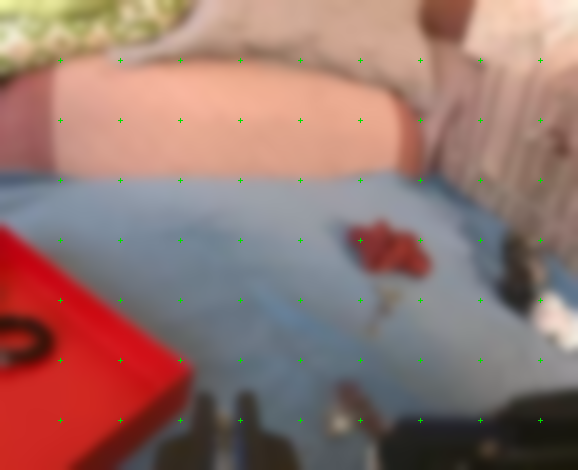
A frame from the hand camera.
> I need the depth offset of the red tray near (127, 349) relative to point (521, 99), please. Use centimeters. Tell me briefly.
Roughly -41.3 centimeters.
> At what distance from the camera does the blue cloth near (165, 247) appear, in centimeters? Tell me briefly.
37.0 centimeters from the camera.
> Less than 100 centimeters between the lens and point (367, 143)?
yes
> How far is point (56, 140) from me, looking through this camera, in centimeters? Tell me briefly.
I'd estimate 47.5 centimeters.
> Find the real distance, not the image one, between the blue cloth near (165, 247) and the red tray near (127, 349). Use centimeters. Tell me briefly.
Somewhere around 15.5 centimeters.
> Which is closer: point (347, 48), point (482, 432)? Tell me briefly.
That would be point (482, 432).
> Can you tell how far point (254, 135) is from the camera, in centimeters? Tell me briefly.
About 62.2 centimeters from the camera.
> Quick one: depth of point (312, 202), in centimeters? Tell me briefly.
That's 56.3 centimeters.
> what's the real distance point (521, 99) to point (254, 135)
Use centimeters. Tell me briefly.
Best guess: 53.1 centimeters.
